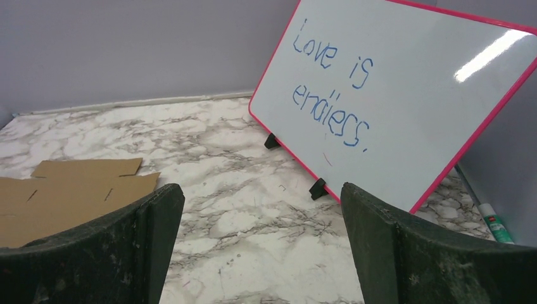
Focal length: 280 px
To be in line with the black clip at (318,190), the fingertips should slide 0.085 metres to the right.
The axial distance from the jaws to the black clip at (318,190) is 0.165 metres.
